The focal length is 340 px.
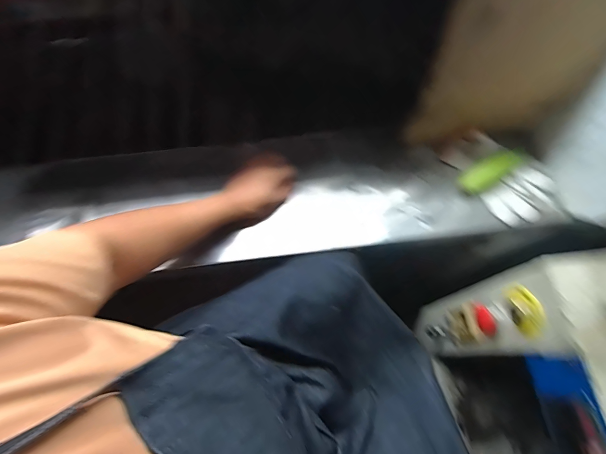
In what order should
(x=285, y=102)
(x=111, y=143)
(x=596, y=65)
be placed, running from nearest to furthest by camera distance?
(x=596, y=65) → (x=111, y=143) → (x=285, y=102)

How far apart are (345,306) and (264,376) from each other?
0.571 feet

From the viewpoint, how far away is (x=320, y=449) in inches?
16.05

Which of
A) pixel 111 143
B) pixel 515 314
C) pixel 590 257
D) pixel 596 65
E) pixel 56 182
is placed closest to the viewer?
pixel 590 257

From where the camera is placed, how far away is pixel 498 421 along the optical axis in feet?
2.18

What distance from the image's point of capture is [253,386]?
31.5 centimetres

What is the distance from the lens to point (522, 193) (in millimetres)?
606

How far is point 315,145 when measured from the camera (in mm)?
658

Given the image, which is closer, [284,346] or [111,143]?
[284,346]

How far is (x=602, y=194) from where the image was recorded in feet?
1.73

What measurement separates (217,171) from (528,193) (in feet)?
1.84

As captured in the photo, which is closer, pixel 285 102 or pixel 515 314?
pixel 515 314

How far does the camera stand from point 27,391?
19.7cm

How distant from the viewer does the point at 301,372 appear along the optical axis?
1.604 ft

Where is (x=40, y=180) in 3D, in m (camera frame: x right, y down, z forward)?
(-0.440, -0.078, 0.574)

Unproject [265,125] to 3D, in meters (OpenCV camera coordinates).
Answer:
(-0.102, -0.275, 0.926)

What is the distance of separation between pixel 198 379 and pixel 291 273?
0.27 m

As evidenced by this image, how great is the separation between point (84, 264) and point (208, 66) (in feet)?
1.81

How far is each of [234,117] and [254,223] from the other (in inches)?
15.45

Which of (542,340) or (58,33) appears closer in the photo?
(542,340)

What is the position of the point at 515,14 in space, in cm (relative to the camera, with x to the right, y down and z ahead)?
(26.0, -26.0, 42.0)

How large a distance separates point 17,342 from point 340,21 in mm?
847

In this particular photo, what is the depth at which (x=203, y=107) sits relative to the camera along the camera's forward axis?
799 millimetres
